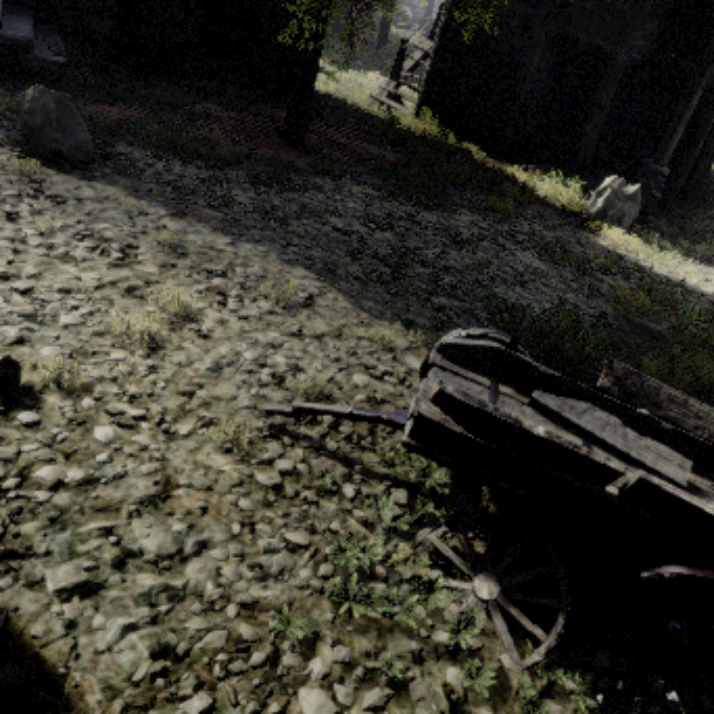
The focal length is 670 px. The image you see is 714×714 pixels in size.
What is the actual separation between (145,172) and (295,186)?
2.48 meters

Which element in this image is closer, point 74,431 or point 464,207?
point 74,431

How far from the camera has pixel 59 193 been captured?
9.00 meters

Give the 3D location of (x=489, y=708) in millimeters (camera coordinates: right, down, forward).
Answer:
(836, 2190, 4098)

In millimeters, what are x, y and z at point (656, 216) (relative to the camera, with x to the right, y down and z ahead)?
(9073, -4243, 19439)

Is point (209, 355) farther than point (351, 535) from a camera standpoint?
Yes

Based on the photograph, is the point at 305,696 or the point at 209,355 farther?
the point at 209,355

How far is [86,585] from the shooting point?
4094mm

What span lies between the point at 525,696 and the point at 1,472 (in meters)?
3.73

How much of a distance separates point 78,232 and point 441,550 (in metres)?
5.73

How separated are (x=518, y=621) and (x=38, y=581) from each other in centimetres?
309

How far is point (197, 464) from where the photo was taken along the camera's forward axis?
17.3 ft

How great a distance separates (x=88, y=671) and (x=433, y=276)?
756 cm

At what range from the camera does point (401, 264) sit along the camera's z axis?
10133mm

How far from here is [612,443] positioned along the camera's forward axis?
565 cm

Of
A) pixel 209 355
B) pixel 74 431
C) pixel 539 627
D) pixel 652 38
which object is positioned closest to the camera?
pixel 539 627

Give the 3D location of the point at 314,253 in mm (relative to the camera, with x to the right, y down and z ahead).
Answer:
(-578, -1476, 9659)

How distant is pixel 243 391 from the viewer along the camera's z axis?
20.6 ft

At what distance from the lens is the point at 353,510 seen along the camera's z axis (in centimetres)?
525

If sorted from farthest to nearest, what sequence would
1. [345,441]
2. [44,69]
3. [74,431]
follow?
1. [44,69]
2. [345,441]
3. [74,431]

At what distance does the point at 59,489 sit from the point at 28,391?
3.78 ft

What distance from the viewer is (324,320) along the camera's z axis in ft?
26.2

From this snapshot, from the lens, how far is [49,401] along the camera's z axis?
5423 mm
